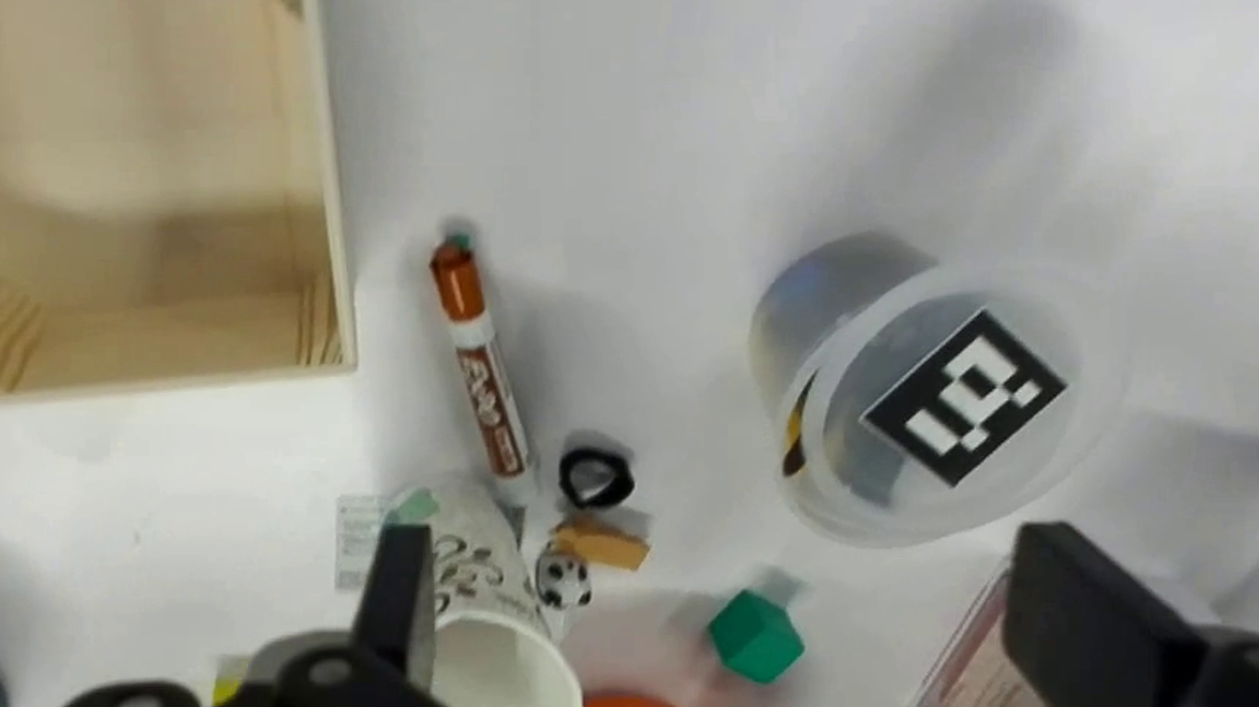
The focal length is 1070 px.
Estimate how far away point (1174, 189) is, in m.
0.446
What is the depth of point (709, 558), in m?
0.522
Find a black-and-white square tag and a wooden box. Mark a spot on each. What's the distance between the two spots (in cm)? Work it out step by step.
Black-and-white square tag: at (976, 392), depth ≈ 39.8 cm
Wooden box: at (88, 69), depth ≈ 36.4 cm
Difference across the image ≈ 33.3 cm
Depth difference = 39.8 − 36.4 = 3.4 cm
Distance = √(difference across the image² + depth difference²) = √(33.3² + 3.4²) = 33.5 cm
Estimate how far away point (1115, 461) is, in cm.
52.6
